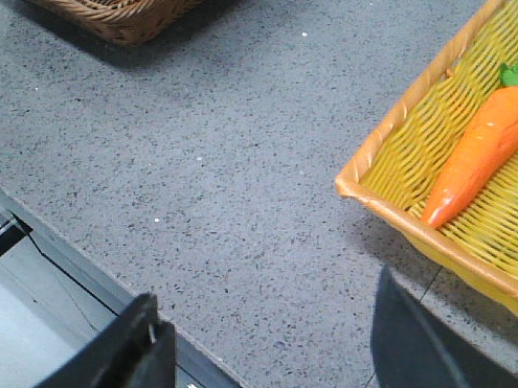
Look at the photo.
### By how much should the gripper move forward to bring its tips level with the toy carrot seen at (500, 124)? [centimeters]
Still 25.8 centimeters.

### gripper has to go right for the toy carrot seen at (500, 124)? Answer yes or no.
yes

